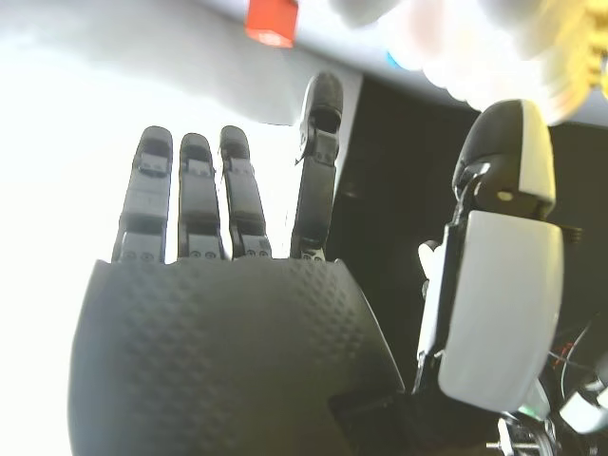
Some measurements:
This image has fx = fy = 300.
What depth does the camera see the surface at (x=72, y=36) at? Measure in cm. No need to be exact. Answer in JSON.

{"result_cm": 23}

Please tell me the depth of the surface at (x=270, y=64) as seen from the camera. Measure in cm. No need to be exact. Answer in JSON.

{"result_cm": 36}

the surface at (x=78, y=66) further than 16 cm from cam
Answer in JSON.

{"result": true}

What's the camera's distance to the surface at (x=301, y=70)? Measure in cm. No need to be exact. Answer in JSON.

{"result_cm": 39}

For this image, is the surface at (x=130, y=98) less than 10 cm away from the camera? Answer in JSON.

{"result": false}

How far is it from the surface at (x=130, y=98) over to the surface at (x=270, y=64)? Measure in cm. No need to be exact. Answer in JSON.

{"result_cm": 17}

